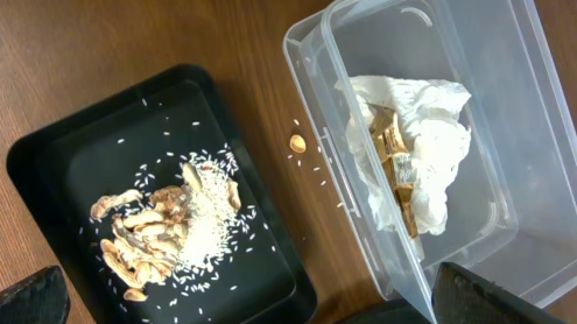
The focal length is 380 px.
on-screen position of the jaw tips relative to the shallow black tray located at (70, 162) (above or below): below
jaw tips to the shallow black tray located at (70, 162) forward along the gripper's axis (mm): 241
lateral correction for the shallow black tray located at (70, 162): left
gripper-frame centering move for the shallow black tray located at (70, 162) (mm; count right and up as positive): (-172, -92)
